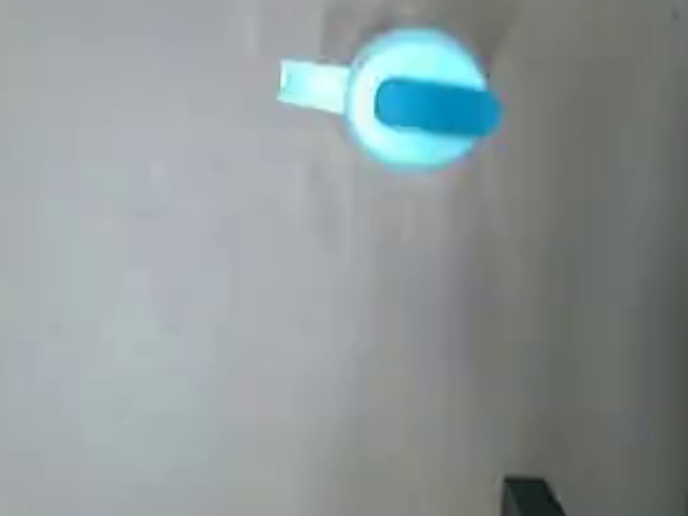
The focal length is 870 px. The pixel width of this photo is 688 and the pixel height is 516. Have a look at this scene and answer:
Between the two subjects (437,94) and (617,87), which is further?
(617,87)

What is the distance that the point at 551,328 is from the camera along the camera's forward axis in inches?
23.39

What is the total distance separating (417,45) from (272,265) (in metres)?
0.253

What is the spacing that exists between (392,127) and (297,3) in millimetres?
215

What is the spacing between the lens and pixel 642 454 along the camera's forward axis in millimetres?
613

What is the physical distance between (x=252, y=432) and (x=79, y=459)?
0.128 metres

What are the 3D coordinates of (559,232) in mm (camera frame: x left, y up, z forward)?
(-142, 18, 580)

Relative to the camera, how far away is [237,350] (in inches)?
23.63

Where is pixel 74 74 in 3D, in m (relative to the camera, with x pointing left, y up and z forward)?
(0.179, 0.122, 0.560)

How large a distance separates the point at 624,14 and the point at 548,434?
11.25 inches

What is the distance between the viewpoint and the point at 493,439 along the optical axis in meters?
0.612

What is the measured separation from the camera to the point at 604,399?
605mm

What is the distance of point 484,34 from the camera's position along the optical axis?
55.2cm

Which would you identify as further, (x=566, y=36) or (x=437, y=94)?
(x=566, y=36)

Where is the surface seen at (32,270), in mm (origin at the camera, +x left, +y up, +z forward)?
(217, -8, 590)

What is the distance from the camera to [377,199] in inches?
22.70

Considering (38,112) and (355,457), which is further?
(355,457)

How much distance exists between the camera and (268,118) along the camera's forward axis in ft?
1.855

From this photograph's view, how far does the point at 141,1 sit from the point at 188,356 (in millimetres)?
243

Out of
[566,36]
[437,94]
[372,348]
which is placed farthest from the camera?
[372,348]

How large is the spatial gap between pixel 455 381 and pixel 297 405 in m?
0.110

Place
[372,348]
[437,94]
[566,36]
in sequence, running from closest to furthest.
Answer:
[437,94]
[566,36]
[372,348]

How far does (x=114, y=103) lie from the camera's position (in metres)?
0.564
